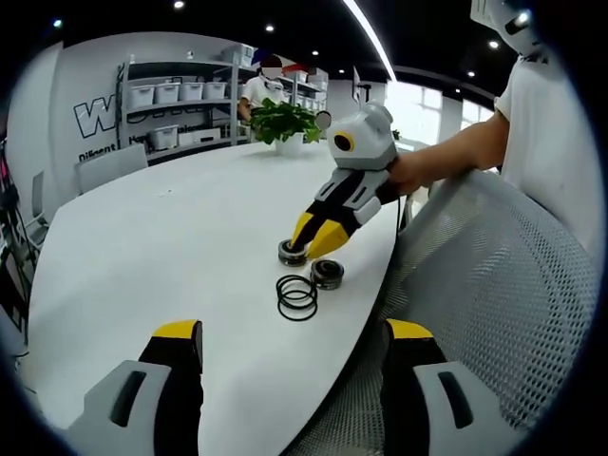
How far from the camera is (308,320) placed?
0.20m

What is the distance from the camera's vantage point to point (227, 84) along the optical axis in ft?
6.87

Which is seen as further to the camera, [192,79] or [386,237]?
[192,79]

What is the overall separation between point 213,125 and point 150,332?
311.8cm

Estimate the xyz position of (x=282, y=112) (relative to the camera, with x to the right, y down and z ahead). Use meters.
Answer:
(-0.085, -0.575, 0.848)

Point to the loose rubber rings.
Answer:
(296, 297)

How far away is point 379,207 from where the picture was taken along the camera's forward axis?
0.697 feet

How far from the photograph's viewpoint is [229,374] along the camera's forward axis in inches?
5.44

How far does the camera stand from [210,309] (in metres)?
0.20

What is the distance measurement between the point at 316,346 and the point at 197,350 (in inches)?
4.99

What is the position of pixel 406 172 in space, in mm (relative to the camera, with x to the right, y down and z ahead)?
(142, -80, 236)

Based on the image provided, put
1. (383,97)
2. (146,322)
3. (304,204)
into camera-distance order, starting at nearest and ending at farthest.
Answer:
(146,322)
(304,204)
(383,97)

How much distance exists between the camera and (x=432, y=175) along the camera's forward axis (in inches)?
9.68

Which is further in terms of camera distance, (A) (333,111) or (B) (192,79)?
(A) (333,111)

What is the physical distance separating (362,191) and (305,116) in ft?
2.73

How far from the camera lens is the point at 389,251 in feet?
1.04

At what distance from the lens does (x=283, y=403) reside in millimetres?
121

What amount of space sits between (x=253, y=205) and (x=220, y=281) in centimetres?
23.9
